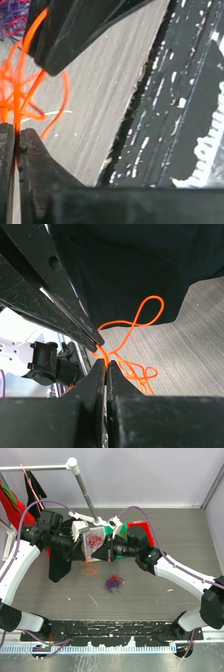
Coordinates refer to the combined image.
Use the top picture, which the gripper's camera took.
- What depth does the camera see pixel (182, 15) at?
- It's roughly 48.2 centimeters from the lens.
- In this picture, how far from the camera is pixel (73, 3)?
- Looks like 11.2 centimeters.
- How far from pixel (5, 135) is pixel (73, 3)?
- Around 4.9 centimeters, point to point.
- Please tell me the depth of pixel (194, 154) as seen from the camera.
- Maybe 50.2 centimeters.
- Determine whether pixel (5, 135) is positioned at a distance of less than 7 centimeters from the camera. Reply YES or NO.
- NO
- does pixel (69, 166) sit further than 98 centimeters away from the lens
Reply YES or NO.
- NO
